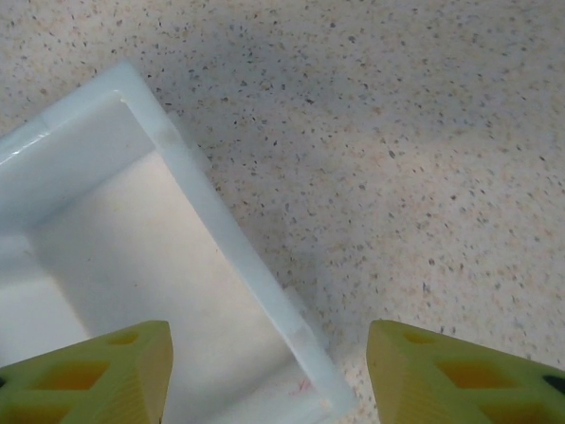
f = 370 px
**Question:** Align with the small white plastic bin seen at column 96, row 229: left or right?
**Answer:** left

**Question:** how far do the fingers have to go forward to get to the small white plastic bin
**Answer:** 115 mm

